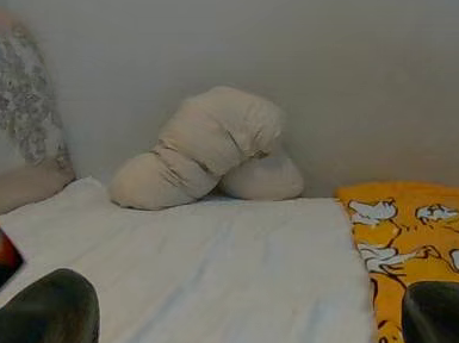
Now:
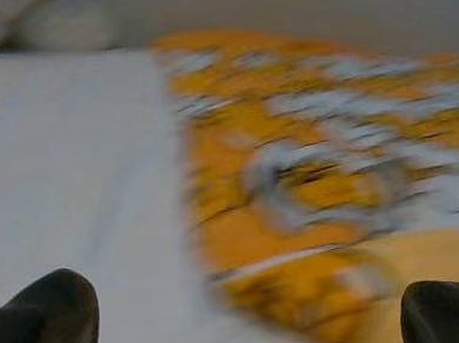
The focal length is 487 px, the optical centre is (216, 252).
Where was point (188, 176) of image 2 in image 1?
[376, 326]
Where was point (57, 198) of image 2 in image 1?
[262, 333]
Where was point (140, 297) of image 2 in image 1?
out of view
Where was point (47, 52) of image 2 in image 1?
[246, 200]
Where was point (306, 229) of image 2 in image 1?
out of view
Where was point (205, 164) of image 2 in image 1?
[391, 316]
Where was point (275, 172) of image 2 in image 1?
out of view
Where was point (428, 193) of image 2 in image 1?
out of view
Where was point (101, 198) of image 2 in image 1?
[298, 337]
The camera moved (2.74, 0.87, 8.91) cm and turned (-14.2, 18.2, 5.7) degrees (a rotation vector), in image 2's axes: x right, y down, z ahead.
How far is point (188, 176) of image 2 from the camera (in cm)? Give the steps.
Same point in image 1: (376, 326)
Lens distortion: small
Corrected for the turn = (376, 326) rotated by (14.2, -18.2, -5.7) degrees = (215, 195)
Disparity in x = 215 - 188 = 27 px
Pixels from centre = 215 - 216 = -1 px
Depth = (focal length * move right - pixels from centre * move ahead) / disparity = (487 * 2.74 - (-1) * 8.91) / 27 = (1334.38 - (-8.91)) / 27 = 1343.29 / 27 = 49.8 cm
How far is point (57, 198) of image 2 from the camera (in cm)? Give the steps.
Same point in image 1: (262, 333)
Lens distortion: small
Corrected for the turn = (262, 333) rotated by (14.2, -18.2, -5.7) degrees = (107, 214)
Disparity in x = 107 - 57 = 50 px
Pixels from centre = 107 - 216 = -109 px
Depth = (focal length * move right - pixels from centre * move ahead) / disparity = (487 * 2.74 - (-109) * 8.91) / 50 = (1334.38 - (-971.19)) / 50 = 2305.57 / 50 = 46.1 cm
